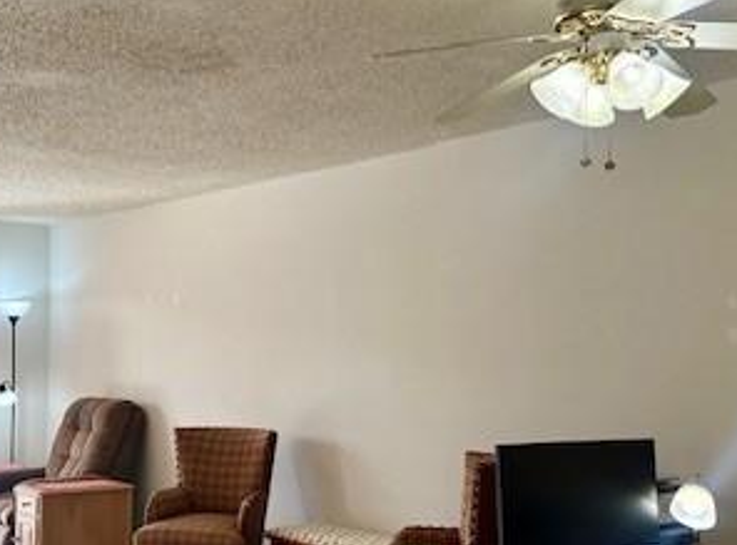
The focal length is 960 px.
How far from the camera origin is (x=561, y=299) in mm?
4431

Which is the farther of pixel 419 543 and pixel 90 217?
pixel 90 217

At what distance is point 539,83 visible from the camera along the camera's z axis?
2481 mm

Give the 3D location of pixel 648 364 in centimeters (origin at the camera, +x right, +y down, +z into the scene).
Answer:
(115, 39, 410)

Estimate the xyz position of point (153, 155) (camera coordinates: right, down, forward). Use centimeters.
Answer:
(-114, -61, 506)

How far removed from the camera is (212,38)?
323 centimetres

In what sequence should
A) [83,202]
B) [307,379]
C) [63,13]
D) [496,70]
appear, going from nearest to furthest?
1. [63,13]
2. [496,70]
3. [307,379]
4. [83,202]

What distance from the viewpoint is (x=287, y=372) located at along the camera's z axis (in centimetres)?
576

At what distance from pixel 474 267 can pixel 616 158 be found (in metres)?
0.87

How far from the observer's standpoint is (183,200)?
6.61 metres

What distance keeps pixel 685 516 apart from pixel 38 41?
263cm

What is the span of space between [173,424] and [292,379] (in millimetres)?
1338

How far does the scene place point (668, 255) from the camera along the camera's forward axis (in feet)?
13.4

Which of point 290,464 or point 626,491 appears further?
point 290,464

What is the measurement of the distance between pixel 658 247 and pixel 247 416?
2.90 metres

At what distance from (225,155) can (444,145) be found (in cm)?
115

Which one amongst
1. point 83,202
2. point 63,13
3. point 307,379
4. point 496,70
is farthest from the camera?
point 83,202

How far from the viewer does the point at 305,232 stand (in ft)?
18.7

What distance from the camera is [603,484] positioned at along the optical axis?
3033 millimetres

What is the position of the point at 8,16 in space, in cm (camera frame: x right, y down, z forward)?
(-112, -79, 296)

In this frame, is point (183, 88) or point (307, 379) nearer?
point (183, 88)

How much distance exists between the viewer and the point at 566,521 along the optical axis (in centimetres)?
292

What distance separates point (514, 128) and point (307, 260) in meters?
1.55
